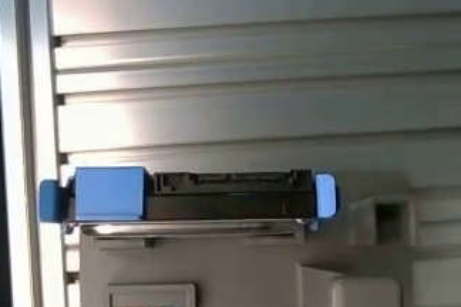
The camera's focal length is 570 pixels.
[request] Across the image, toward the disk, which way does the light blue bracket need to go? Left or right? Format: JSON
[reply] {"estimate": "right"}
[request] Is the light blue bracket too wide to fit in the gripper, which opens to 0.012m? Format: JSON
[reply] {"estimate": true}
